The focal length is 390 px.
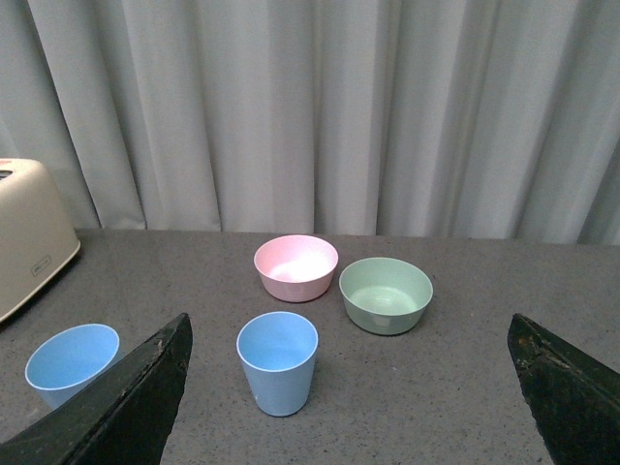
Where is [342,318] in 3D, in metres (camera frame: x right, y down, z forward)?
(0.042, 0.107, 0.509)

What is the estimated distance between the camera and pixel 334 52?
1.852 ft

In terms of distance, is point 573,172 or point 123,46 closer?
point 123,46

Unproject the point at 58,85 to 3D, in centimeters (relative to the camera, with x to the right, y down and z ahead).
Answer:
(-37.1, -22.3, 56.3)

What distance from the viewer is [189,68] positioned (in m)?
0.564

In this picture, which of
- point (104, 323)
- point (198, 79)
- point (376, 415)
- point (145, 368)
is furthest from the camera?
point (198, 79)

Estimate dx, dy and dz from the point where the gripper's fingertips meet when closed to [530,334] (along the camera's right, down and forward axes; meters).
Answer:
(0.044, 0.001, -0.010)

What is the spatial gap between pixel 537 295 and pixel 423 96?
0.342 meters

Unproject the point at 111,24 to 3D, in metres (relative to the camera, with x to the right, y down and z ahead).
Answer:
(-0.289, -0.309, 0.555)

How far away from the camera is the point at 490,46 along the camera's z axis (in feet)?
1.880

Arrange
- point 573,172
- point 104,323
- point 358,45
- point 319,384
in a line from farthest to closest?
1. point 573,172
2. point 358,45
3. point 104,323
4. point 319,384

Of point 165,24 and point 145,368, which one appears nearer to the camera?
point 145,368

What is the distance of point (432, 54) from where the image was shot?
1.856 feet

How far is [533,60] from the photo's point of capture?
1.814 ft

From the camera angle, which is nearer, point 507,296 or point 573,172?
point 507,296

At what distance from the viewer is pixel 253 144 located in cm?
62.6

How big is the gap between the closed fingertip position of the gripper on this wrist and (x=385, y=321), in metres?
0.372

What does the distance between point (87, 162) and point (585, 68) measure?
792 mm

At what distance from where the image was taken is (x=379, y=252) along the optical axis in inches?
25.69

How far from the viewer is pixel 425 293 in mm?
497

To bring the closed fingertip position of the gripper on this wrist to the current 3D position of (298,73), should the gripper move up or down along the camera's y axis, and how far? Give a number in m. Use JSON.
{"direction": "up", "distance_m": 0.264}

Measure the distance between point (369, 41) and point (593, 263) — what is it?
0.498 m

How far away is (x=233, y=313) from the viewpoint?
1.703ft

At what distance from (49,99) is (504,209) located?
769 mm

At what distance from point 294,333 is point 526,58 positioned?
0.514 m

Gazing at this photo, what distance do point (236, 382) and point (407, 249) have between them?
0.371m

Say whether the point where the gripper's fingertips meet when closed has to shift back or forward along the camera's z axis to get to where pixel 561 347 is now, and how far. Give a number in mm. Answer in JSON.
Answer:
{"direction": "back", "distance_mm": 17}
